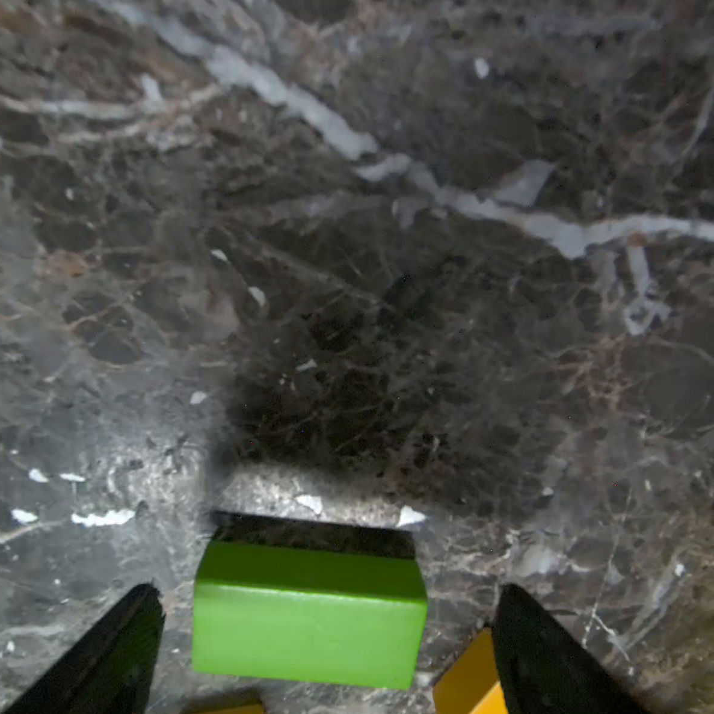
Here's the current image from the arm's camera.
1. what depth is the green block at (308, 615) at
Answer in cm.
About 10.5 centimeters.
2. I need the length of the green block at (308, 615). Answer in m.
Approximately 0.061 meters.
